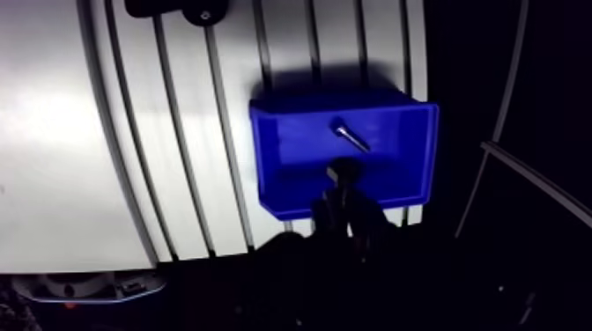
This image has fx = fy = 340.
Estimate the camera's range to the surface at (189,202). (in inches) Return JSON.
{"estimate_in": 14.9}
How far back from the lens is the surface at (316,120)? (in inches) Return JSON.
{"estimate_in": 13.7}
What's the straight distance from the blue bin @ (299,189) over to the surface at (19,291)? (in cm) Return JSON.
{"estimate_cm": 48.2}
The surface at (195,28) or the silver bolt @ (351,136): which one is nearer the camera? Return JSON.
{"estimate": "surface at (195,28)"}
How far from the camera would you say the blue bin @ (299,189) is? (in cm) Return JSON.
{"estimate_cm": 34.5}
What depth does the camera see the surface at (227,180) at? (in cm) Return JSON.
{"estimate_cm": 37.2}
